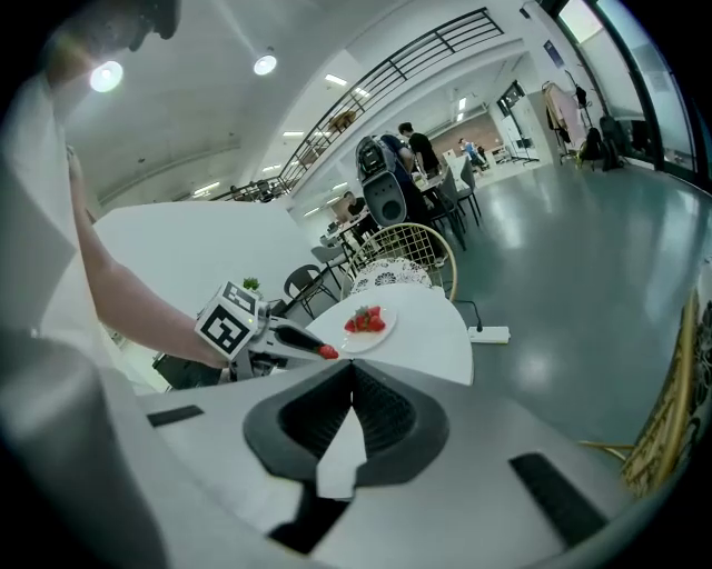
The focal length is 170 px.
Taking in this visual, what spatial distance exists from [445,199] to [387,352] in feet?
5.41

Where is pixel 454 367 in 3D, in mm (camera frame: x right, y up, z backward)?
(131, -115, -189)

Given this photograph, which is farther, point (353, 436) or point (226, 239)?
point (226, 239)

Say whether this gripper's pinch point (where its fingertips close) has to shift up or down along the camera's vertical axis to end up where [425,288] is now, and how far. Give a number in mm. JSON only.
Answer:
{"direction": "up", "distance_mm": 35}

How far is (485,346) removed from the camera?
0.71m

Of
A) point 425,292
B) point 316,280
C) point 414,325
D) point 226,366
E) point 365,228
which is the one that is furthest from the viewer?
point 365,228

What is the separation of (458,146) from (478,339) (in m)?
5.12

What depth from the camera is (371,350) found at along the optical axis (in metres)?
0.30

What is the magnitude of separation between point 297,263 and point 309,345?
334.0 centimetres

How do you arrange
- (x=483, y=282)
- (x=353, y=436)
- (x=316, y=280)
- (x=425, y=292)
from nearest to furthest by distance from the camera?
1. (x=353, y=436)
2. (x=425, y=292)
3. (x=483, y=282)
4. (x=316, y=280)

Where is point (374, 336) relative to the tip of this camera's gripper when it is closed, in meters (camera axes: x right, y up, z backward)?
(0.045, -0.058, -0.218)

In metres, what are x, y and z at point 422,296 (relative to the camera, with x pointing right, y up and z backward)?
(0.147, -0.035, -0.353)

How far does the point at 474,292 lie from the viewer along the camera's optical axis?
1.05 meters

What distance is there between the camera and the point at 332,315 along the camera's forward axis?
0.52 meters

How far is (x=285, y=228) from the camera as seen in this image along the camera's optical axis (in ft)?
11.38

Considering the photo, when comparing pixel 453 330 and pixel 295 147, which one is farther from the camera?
pixel 295 147

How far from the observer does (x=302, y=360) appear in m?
0.24

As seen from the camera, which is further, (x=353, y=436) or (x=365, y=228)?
(x=365, y=228)

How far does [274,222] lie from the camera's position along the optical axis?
3319 millimetres

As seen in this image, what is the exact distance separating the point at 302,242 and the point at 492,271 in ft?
11.50

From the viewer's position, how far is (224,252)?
2.42 meters

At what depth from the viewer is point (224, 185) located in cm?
428.8

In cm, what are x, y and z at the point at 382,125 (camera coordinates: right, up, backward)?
(62.9, 361.8, -305.6)

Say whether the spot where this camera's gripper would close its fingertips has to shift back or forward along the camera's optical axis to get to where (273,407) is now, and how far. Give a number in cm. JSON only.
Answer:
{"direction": "back", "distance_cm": 5.9}

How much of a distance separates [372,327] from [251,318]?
0.723 ft

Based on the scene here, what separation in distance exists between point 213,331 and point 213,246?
10.288ft

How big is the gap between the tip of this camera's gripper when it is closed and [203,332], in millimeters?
197
